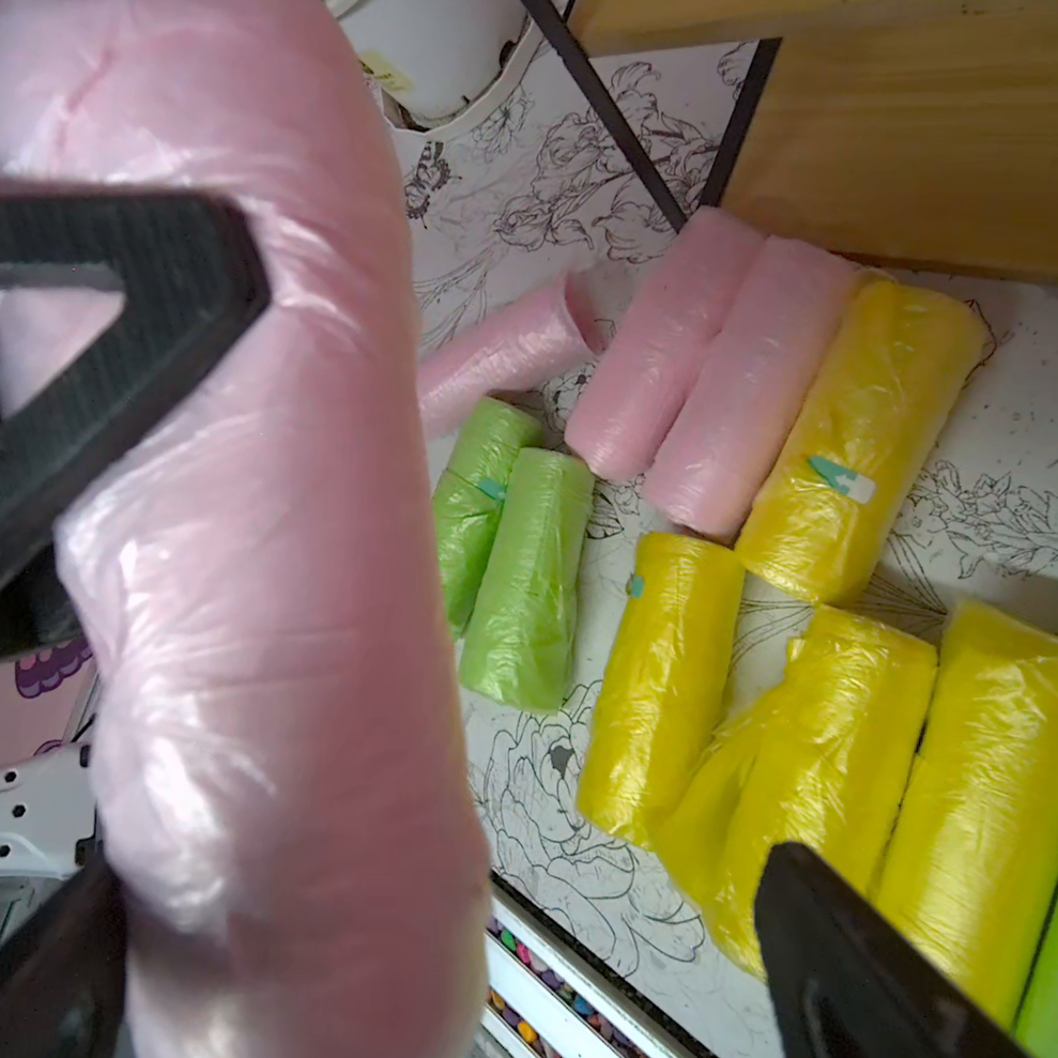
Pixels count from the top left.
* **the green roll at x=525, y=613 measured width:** 0.051 metres
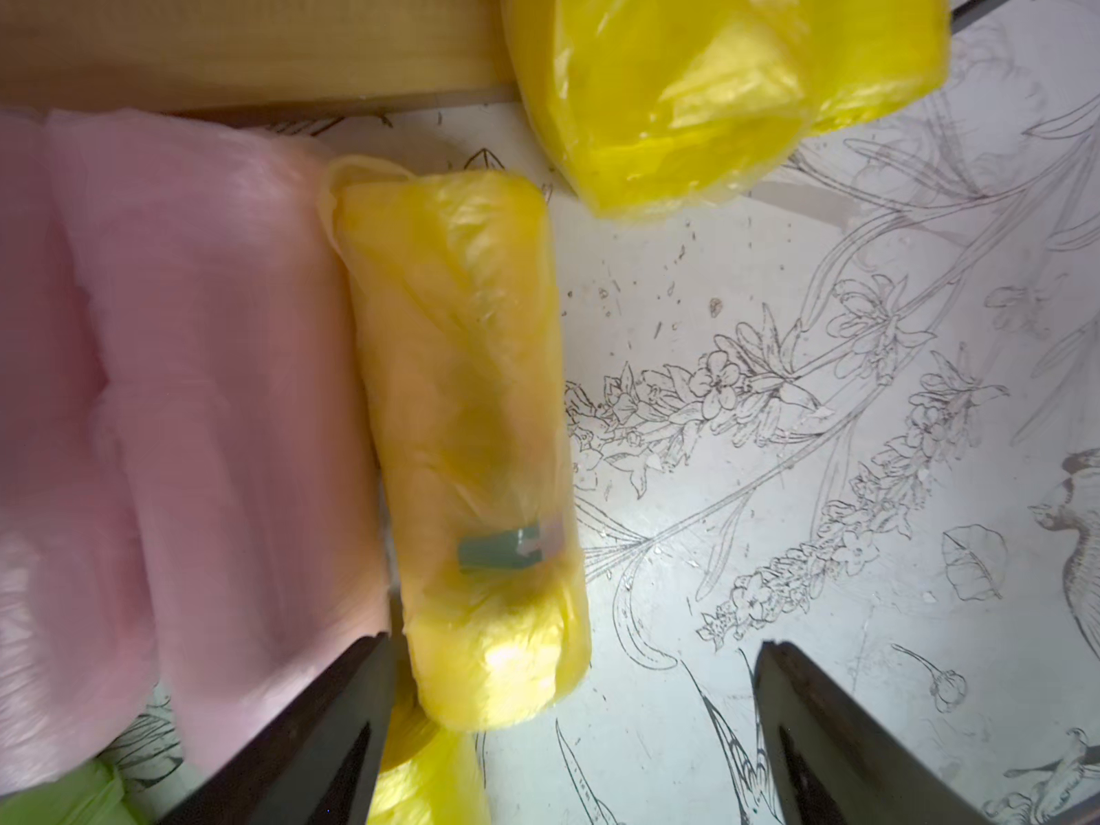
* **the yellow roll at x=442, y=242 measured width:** 0.047 metres
